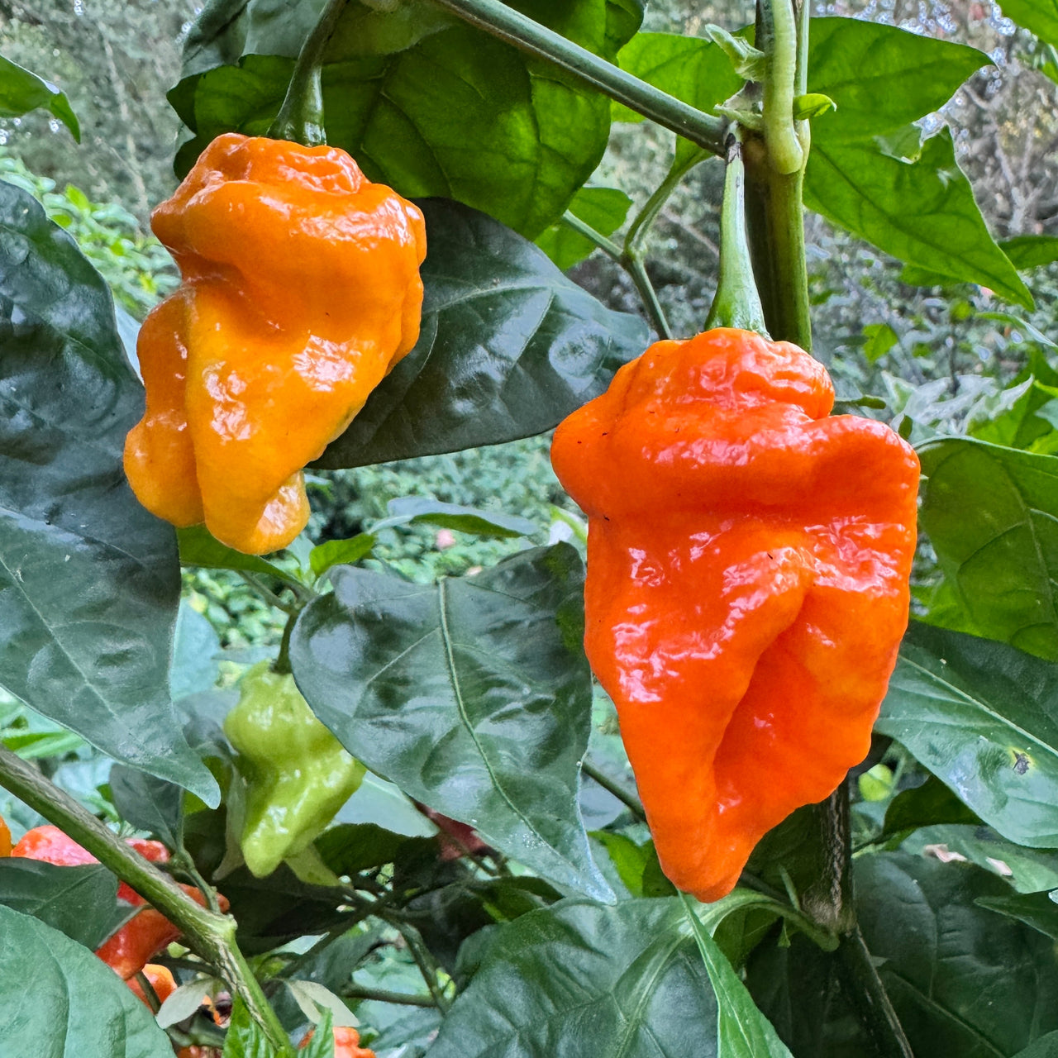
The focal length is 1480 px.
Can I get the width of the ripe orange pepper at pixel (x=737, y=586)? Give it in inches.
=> approx. 1.5 inches
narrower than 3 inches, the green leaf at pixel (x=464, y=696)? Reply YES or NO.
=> YES
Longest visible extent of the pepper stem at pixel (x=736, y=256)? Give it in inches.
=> approx. 0.9 inches
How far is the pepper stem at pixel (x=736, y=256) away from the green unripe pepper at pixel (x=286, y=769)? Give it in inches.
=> approx. 4.2 inches
